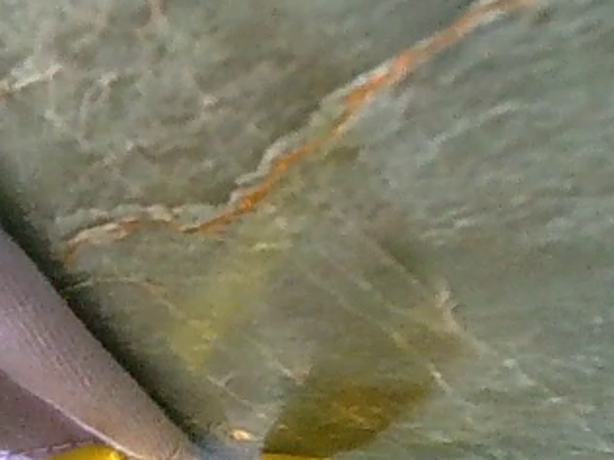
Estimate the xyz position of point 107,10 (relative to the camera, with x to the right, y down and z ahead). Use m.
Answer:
(-0.012, -0.013, 0.044)

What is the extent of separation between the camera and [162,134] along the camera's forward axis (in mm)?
51

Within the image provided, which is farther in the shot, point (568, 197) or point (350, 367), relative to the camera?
point (350, 367)

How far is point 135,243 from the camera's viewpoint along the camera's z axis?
0.062 metres

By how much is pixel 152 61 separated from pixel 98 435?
0.183 feet

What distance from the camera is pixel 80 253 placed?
65 mm

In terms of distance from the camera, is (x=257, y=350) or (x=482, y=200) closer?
(x=482, y=200)

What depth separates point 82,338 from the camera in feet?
0.235

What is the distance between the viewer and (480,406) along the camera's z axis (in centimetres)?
6.9

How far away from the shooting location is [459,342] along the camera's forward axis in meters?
0.062

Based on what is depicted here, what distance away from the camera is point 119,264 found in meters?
0.065

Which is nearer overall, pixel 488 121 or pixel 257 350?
pixel 488 121

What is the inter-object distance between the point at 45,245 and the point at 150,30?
0.029 meters

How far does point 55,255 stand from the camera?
6.6 centimetres

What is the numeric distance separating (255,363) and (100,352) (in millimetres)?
16

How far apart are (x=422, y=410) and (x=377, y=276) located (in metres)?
0.020

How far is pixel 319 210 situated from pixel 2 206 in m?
0.028

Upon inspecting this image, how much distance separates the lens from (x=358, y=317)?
0.063 meters

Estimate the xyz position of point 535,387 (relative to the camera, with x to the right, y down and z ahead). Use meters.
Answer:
(0.018, 0.013, 0.065)

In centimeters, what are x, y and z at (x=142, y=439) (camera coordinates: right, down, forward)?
(-1.8, 2.3, 8.2)

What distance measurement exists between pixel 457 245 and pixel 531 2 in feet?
0.063
